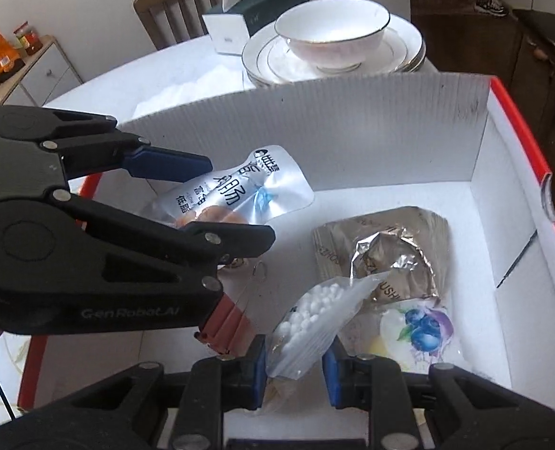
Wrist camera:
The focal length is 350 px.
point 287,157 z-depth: 203 mm
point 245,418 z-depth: 204 mm
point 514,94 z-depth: 1344 mm
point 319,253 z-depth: 231 mm
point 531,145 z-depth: 148 mm
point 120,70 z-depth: 575 mm
